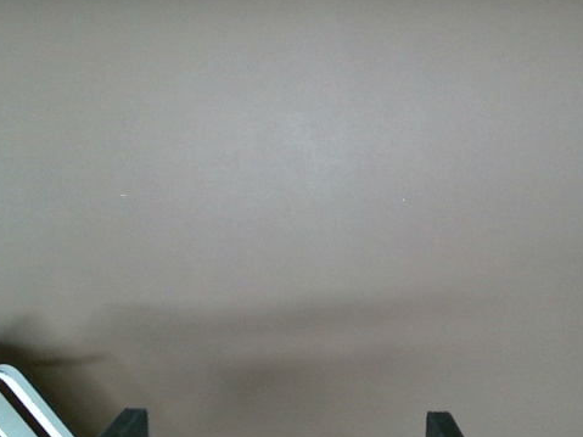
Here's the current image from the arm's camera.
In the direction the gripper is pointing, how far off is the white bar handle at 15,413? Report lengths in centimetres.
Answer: Something like 23 centimetres.
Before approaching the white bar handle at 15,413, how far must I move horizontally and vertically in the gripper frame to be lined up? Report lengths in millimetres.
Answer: Go 254 millimetres left and 136 millimetres down.
